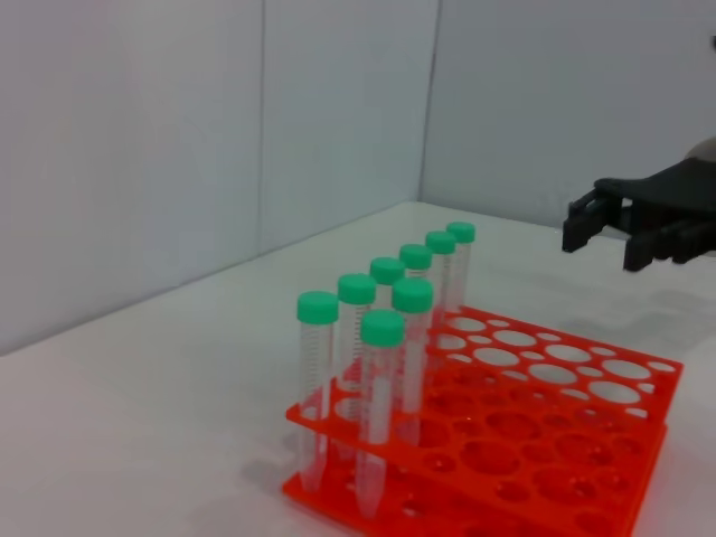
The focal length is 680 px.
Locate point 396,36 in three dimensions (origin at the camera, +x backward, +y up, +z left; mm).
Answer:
(-880, 302, -60)

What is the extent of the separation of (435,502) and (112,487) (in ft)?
0.573

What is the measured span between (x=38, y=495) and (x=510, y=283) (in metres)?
0.501

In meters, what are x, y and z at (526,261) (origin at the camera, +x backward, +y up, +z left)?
(-0.795, 0.012, -0.205)

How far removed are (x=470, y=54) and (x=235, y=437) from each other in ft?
2.316

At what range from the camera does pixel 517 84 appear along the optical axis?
3.047 ft

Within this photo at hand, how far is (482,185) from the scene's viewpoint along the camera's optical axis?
99.0cm

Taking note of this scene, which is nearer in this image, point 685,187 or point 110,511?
point 110,511

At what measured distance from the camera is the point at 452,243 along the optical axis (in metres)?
0.450

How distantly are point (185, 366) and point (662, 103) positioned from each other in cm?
66.8

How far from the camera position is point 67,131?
52.0 centimetres

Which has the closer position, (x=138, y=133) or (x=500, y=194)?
(x=138, y=133)

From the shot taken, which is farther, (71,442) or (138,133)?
(138,133)

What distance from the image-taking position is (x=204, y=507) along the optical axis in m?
0.364

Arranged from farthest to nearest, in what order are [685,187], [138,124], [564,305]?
[564,305] > [138,124] > [685,187]

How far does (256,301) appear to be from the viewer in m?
0.631

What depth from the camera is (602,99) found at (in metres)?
0.879

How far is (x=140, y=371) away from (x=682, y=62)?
0.715m

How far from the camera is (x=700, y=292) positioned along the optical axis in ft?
2.404

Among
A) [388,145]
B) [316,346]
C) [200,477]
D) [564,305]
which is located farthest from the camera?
[388,145]

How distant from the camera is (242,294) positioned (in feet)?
2.109

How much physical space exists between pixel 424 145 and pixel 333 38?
29.0 centimetres

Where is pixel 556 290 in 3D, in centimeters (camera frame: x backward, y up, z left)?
(-71.2, -2.0, -21.5)
